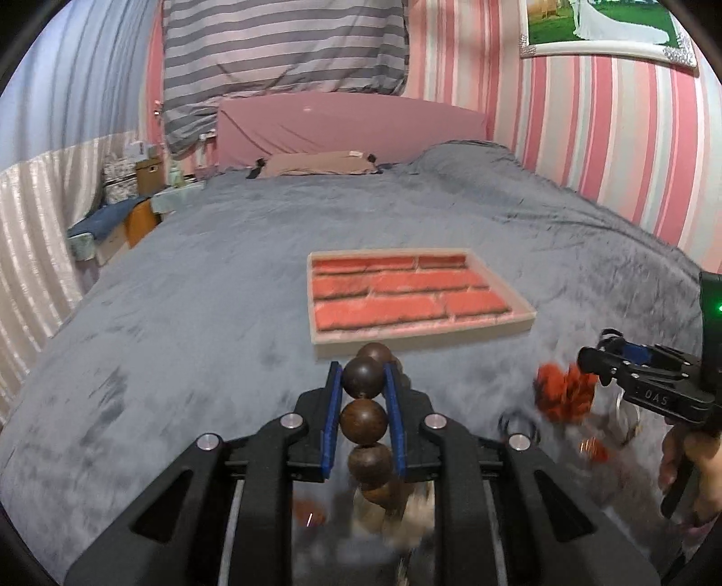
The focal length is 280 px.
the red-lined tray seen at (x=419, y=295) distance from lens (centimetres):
46.2
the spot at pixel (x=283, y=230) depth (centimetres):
70.1
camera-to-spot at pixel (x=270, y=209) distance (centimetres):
85.2
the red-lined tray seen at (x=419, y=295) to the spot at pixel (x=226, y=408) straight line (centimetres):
34.0
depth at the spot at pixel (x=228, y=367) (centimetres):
30.6
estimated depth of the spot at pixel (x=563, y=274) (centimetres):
54.3
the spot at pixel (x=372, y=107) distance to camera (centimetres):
160.1
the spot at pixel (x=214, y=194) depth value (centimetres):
104.5
